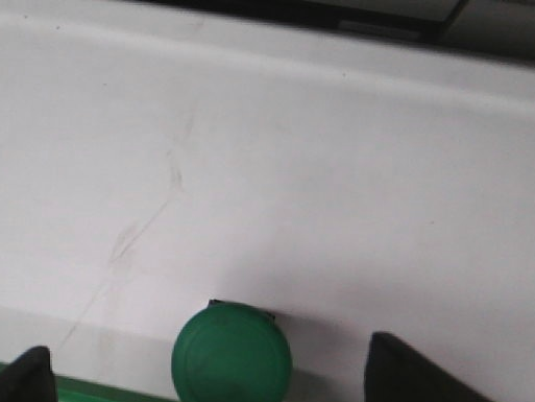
Query: Does the extended centerline of the gripper come within 0.04 m of the small green mushroom-cap push button?
Result: yes
Query: gripper pushed 0.08 m where it points... still short of the small green mushroom-cap push button?
Result: no
